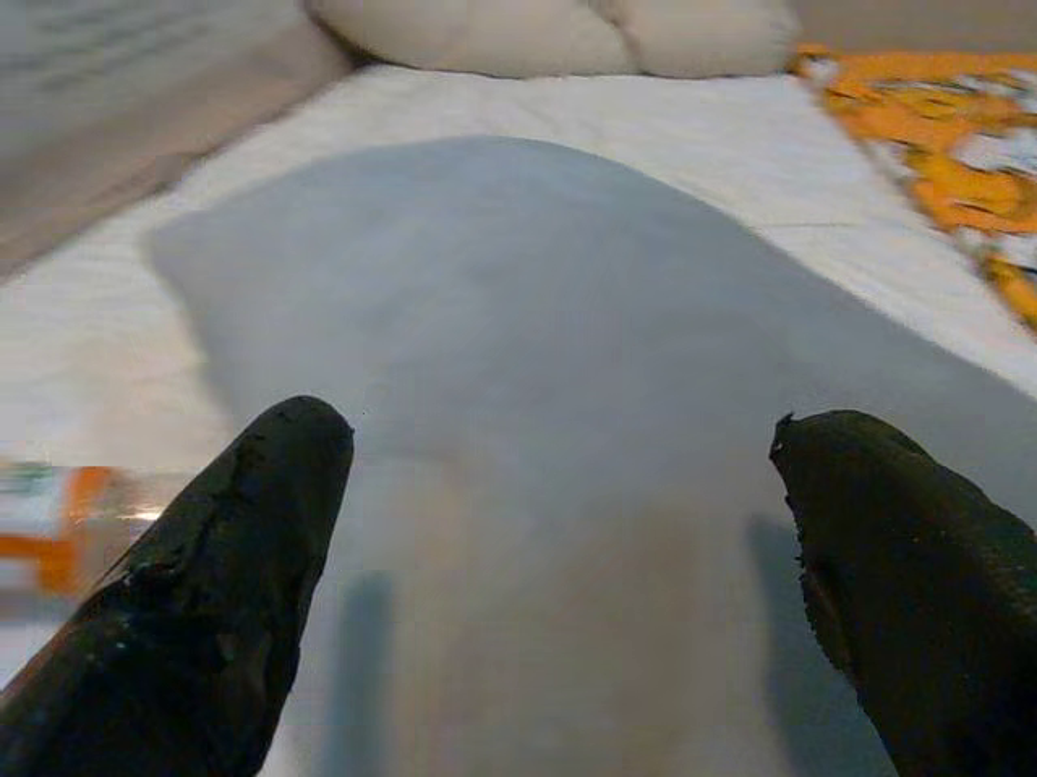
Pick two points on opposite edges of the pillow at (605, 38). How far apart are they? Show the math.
Physical size ~ 66.0 cm
Endpoints: (347, 38), (793, 38)
Size in pixels = 793 - 347 = 446 px
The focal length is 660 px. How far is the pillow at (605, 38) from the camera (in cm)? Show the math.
Depth = focal length * physical size / size in pixels = 660 * 66.0 / 446 = 97.7 cm
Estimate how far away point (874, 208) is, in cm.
59.3
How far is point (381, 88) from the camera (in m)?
0.90
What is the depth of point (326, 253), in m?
0.23
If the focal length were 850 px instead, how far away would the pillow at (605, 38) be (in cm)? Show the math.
Depth = focal length * physical size / size in pixels = 850 * 66.0 / 446 = 125.8 cm
